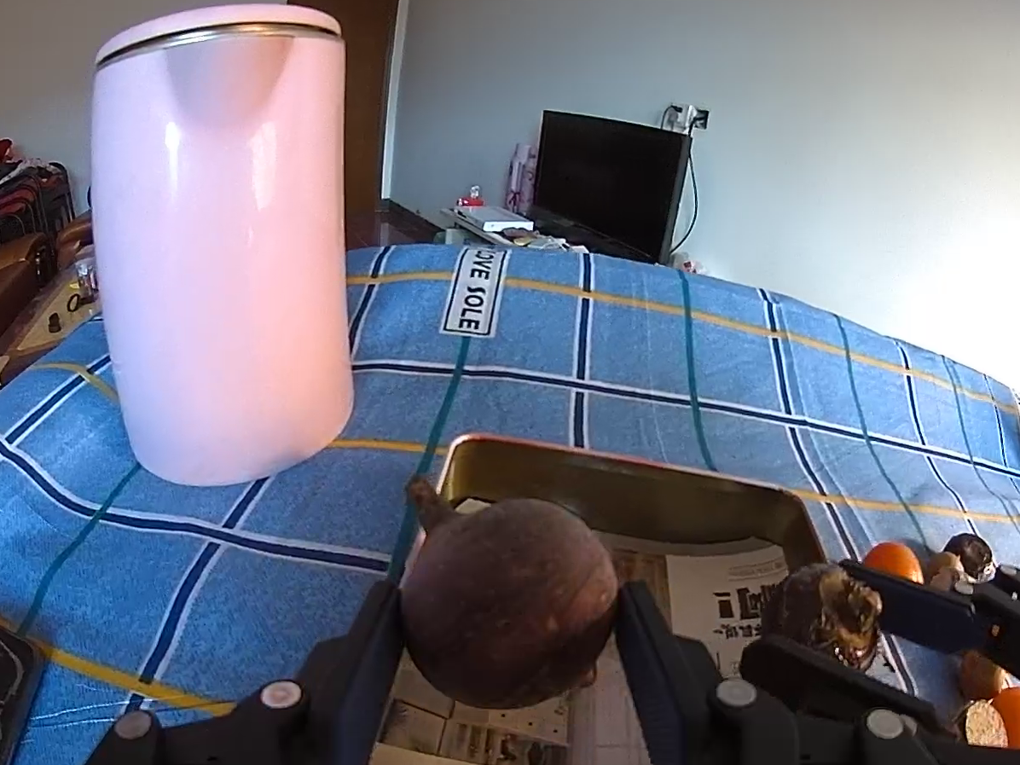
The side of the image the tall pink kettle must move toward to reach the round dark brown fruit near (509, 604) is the right.
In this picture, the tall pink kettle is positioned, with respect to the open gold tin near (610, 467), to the left.
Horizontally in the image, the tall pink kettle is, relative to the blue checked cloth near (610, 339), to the left.
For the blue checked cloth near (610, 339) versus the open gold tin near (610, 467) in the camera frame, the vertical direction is up.
